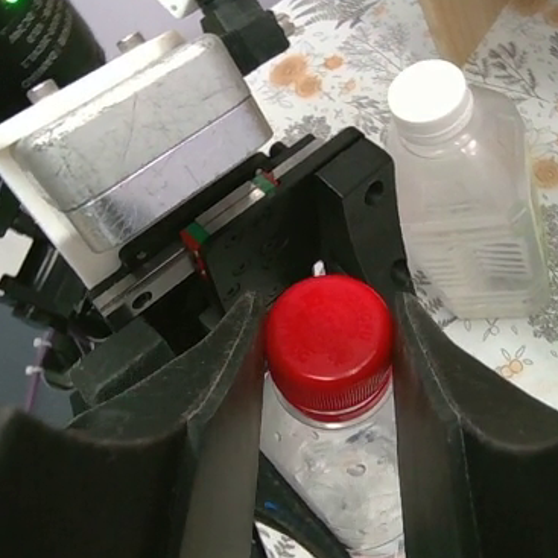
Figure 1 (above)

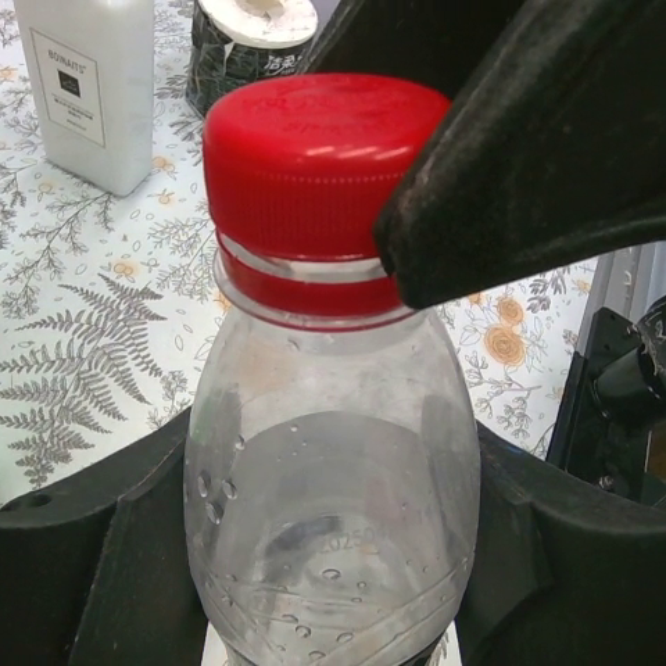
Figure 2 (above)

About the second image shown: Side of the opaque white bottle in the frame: left.
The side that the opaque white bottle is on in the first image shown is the right.
